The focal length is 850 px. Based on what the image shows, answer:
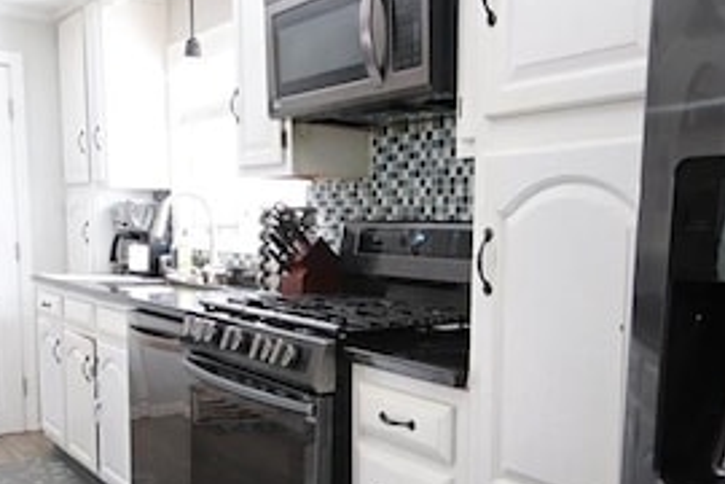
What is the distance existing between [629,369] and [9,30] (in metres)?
4.50

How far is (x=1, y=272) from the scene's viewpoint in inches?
186

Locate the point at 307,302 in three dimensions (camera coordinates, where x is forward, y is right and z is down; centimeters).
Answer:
(256, -16, 19)

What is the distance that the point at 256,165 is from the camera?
2.95 meters

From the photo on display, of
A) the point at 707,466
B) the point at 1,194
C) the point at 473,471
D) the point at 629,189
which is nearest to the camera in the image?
the point at 707,466

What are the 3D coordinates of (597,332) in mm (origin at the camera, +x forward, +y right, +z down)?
(1340, 373, 146)

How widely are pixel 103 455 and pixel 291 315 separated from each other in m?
1.70

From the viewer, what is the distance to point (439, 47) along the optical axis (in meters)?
2.08

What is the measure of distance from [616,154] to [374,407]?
83 centimetres

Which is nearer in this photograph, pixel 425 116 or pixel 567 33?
pixel 567 33

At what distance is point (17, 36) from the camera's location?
4.81m

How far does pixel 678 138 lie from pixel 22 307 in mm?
4418

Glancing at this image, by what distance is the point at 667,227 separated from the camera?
1092 mm

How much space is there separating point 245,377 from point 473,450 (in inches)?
33.1

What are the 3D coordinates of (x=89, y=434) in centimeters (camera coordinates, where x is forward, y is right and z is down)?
(362, -118, 84)

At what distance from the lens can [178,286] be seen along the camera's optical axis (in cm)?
369

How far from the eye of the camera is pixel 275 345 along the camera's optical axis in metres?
2.08

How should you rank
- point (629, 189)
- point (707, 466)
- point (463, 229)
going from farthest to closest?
1. point (463, 229)
2. point (629, 189)
3. point (707, 466)

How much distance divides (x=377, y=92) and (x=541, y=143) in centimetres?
80

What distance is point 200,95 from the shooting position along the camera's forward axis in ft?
13.8

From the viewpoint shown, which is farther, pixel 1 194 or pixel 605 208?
pixel 1 194

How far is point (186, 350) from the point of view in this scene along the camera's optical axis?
258 cm

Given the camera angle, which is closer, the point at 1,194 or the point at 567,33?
the point at 567,33
